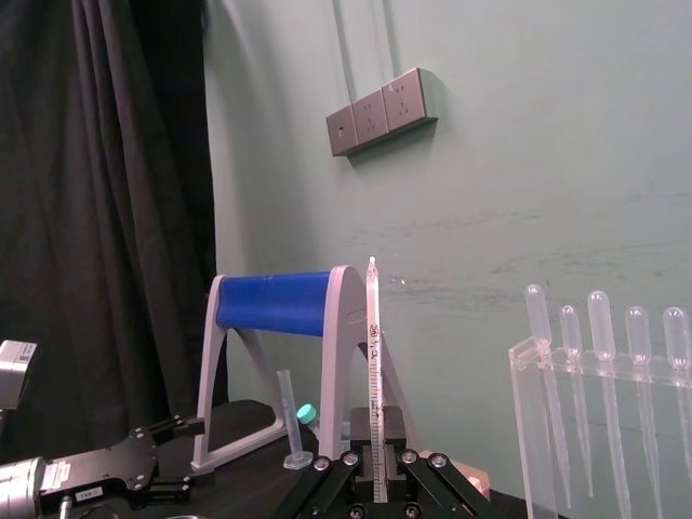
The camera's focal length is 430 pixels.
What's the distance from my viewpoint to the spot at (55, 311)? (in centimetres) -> 109.6 centimetres.
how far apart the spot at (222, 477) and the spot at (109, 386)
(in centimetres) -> 67.1 centimetres.
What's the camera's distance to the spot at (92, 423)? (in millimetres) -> 1100 millimetres.
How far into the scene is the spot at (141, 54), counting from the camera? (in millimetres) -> 993 millimetres.
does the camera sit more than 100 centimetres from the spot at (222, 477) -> No.
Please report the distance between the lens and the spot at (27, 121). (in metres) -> 1.077 metres.
